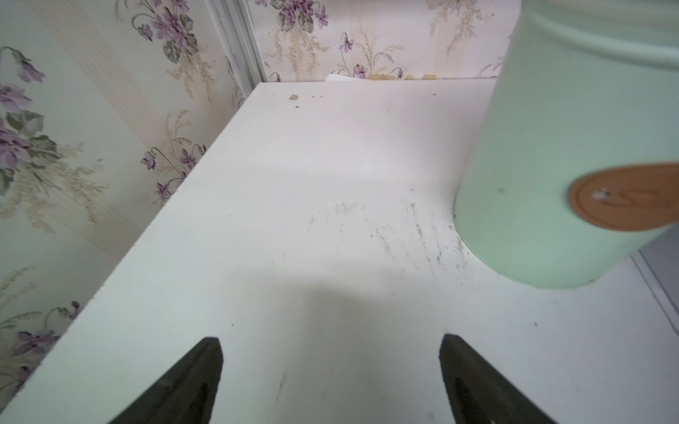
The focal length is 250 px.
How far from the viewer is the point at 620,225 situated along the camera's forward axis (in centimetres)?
11.7

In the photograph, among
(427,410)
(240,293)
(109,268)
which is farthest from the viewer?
(109,268)

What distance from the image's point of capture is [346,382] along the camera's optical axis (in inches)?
6.00

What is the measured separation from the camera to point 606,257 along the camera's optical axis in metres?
0.141

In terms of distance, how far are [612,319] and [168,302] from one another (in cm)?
30.9

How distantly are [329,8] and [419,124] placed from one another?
0.719 feet

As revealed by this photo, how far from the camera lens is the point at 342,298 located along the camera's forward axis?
184mm

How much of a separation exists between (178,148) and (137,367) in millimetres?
260

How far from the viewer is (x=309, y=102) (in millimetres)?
361

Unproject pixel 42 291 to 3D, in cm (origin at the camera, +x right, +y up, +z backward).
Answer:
(-27.0, -6.8, -21.6)

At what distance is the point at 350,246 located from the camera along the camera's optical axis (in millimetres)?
209

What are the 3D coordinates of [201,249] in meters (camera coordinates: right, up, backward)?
(-0.129, -0.033, -0.227)

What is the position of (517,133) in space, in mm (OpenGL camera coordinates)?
(89, 37, -126)

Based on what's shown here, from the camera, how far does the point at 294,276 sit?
0.652 ft

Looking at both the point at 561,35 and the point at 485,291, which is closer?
the point at 561,35

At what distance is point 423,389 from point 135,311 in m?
0.221

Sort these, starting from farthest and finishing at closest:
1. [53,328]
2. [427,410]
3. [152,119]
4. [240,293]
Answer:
[152,119] > [53,328] > [240,293] > [427,410]

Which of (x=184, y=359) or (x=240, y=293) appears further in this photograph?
(x=240, y=293)

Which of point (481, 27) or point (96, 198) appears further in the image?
point (481, 27)

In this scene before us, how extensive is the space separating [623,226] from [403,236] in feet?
0.395

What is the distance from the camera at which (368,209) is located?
230mm

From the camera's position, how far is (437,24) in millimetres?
342

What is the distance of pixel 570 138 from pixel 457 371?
0.100 metres
